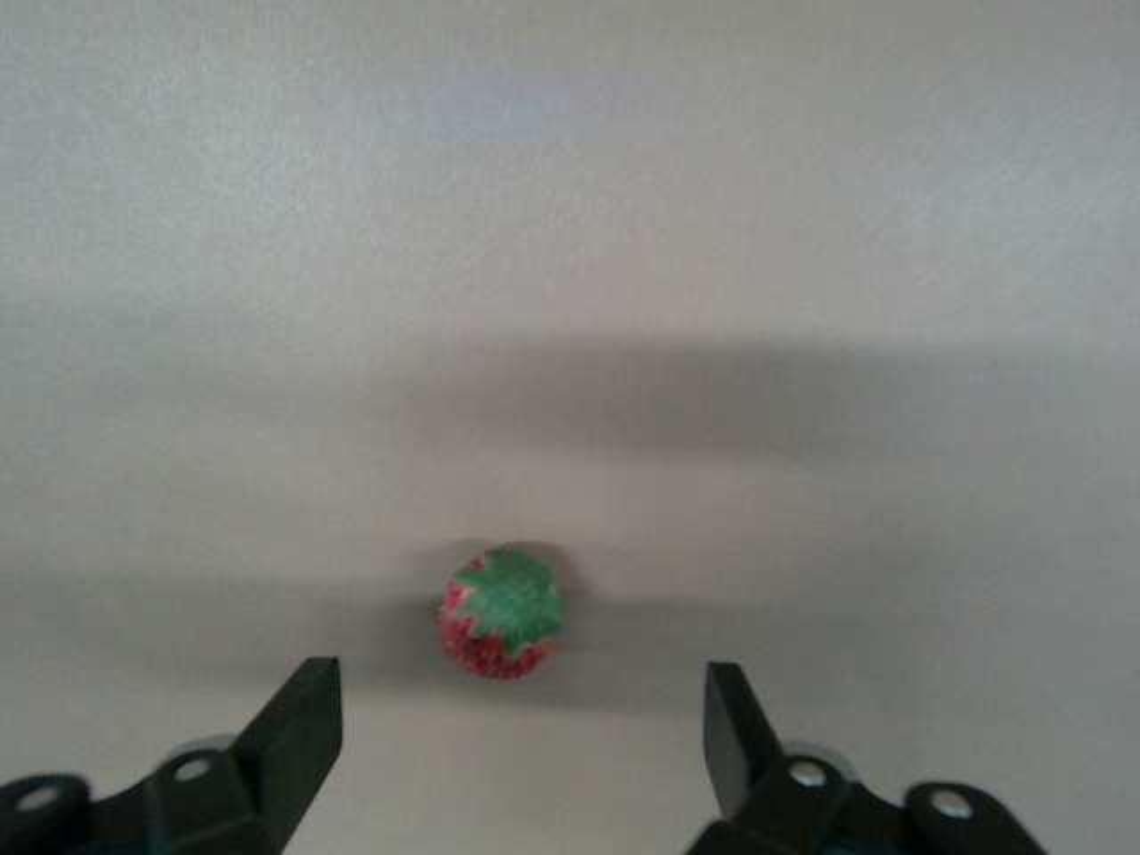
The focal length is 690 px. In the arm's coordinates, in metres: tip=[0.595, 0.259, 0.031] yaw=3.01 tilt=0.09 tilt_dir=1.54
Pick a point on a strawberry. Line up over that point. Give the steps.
Strawberry: pixel (501, 615)
Going straight down, the gripper lands at: (531, 658)
Offset right in the image ~ -0.007 m
Offset up in the image ~ 0.012 m
Image right, in the arm's axes = (cos(yaw), sin(yaw)) = (cos(3.01), sin(3.01)) = (-0.991, 0.131)
Image up, in the arm's axes = (-sin(yaw), cos(yaw)) = (-0.131, -0.991)
Move = offset right * image right + offset up * image up = -0.007 * (-0.991, 0.131) + 0.012 * (-0.131, -0.991) = (0.005, -0.013) m
Target = tip + move = (0.595, 0.259) + (0.005, -0.013) = (0.600, 0.246) m
Length of the move = sqrt(0.005**2 + (-0.013)**2) = 0.014 m
Lined up before moving (within 0.02 m)? 0.014 < 0.02, so yes
